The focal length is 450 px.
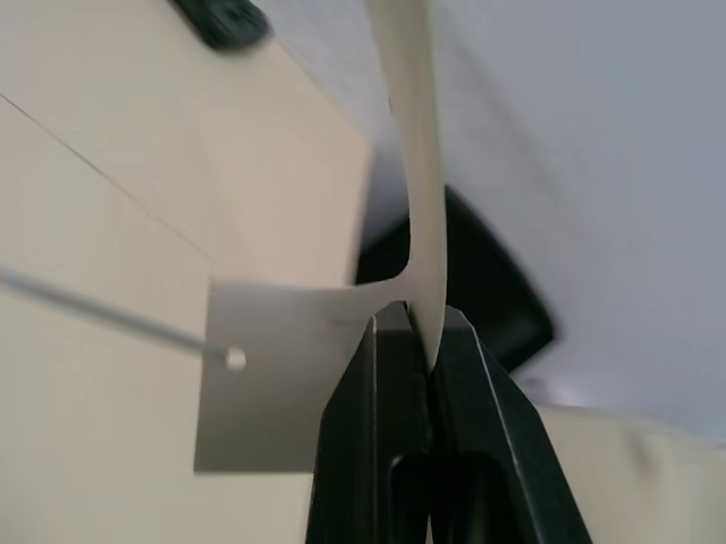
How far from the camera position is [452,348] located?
0.07m

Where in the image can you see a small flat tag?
(273, 375)

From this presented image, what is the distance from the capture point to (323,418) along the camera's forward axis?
63mm

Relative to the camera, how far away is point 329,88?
0.64 meters

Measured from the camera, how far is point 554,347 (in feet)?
2.95

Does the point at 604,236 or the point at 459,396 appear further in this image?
the point at 604,236

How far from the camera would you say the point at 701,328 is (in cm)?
82.4

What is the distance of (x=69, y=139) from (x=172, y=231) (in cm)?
8.8

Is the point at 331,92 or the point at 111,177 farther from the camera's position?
the point at 331,92

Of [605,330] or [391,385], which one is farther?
[605,330]

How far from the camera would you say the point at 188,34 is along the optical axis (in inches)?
18.92

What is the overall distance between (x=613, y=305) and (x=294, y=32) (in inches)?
28.32

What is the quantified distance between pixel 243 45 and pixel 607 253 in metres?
0.68

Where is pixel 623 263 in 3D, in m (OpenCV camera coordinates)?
(0.473, -0.014, 0.790)

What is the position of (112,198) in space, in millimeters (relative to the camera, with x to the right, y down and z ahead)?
(-164, -49, 297)

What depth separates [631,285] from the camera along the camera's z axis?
0.80 metres

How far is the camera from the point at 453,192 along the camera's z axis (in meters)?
0.77

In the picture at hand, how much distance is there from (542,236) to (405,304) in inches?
30.81
